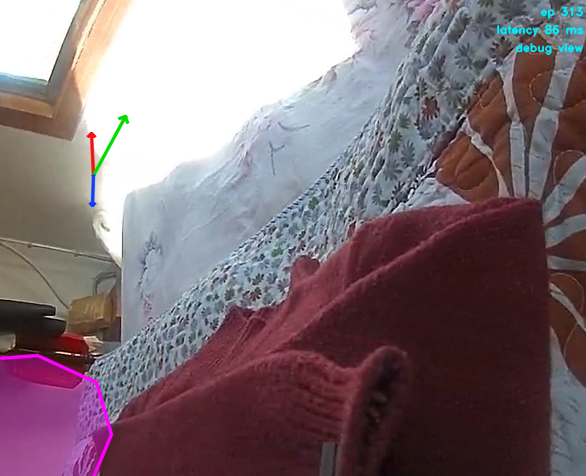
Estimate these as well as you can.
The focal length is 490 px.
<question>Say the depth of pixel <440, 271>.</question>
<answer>Maybe 14 centimetres.</answer>
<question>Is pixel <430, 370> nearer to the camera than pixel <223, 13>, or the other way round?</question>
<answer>Pixel <430, 370>, I think.</answer>
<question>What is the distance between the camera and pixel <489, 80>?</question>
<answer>Close to 20 centimetres.</answer>
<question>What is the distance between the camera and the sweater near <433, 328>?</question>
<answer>It's about 14 centimetres away.</answer>
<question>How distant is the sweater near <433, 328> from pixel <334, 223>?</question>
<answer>They're about 23 centimetres apart.</answer>
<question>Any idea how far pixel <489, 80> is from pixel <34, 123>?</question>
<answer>Roughly 242 centimetres.</answer>
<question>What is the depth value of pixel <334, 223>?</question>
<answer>About 36 centimetres from the camera.</answer>
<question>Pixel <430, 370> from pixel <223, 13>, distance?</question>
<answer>roughly 187 centimetres</answer>
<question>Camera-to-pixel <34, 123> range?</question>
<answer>Estimated at 213 centimetres.</answer>
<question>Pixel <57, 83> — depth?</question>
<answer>Looks like 206 centimetres.</answer>
